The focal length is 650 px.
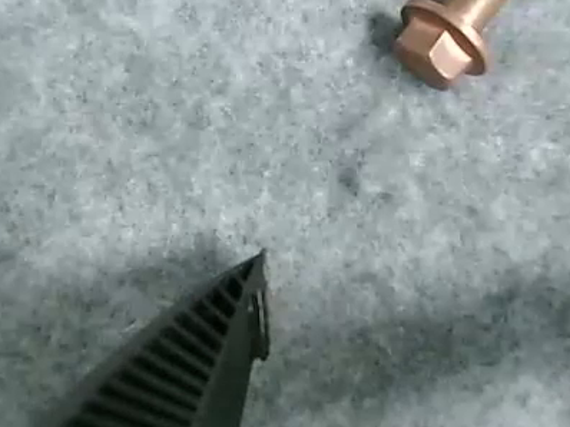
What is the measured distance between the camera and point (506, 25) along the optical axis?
0.13m

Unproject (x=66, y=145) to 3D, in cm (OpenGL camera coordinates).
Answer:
(-4.8, 1.5, -14.1)

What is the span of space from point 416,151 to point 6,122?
0.294 ft

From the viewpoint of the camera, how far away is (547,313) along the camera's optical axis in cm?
12.9

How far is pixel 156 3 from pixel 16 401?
9.1 cm

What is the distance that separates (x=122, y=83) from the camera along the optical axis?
14.0cm

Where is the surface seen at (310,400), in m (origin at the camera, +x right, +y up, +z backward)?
(0.005, -0.038, -0.135)

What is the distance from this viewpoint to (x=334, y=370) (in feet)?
0.44

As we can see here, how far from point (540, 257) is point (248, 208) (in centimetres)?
6.0

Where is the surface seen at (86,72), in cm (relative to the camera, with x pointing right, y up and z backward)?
(-4.4, 3.1, -14.1)

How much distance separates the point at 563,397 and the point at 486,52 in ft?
0.23

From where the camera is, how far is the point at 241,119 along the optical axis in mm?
137

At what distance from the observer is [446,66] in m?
0.12

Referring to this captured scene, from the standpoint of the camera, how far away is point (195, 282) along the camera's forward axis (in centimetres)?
13.8

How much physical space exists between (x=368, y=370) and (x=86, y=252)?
6.5cm

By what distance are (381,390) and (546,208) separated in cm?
5.0

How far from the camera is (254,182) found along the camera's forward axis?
0.14m

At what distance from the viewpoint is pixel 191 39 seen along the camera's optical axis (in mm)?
139
